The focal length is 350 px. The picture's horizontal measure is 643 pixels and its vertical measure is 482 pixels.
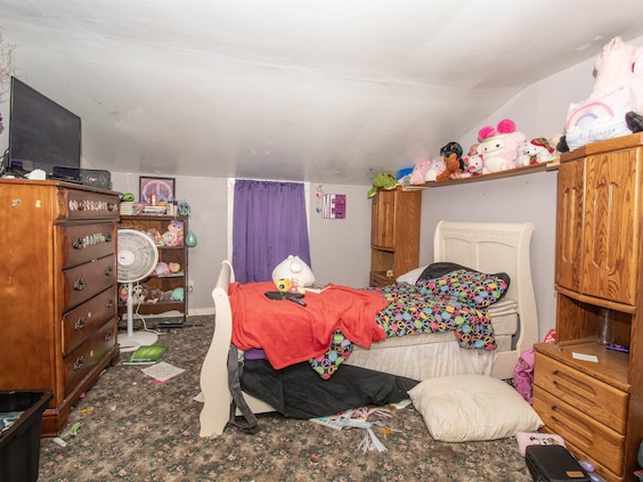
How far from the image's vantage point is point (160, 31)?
198 centimetres

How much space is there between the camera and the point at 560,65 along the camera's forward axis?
2390 millimetres

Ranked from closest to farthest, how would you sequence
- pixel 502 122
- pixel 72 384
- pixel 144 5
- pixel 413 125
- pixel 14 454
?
pixel 14 454 < pixel 144 5 < pixel 72 384 < pixel 502 122 < pixel 413 125

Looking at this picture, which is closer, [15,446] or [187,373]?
[15,446]

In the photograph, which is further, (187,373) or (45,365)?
(187,373)

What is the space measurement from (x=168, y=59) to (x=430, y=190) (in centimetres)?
296

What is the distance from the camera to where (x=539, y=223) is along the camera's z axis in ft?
8.74

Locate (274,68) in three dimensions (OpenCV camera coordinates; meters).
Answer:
(-0.33, -1.19, 2.41)

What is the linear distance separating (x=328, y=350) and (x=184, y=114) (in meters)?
2.27

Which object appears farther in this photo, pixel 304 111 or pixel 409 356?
pixel 304 111

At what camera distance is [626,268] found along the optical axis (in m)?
1.56

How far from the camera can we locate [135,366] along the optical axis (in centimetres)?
295

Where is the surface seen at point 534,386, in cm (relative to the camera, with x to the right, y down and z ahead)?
(129, 89, 211)

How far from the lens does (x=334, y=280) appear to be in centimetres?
508

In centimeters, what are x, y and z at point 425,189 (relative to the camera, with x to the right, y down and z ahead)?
(125, -61, 415)

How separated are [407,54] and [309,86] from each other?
782mm

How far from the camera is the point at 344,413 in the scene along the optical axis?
2.26 meters

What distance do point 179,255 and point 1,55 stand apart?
255 centimetres

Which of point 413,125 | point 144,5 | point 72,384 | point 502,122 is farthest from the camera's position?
point 413,125

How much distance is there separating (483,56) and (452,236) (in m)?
1.70

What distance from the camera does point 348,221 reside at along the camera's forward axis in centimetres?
506

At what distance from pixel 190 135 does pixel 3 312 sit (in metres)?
2.06

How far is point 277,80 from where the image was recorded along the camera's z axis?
2556 mm
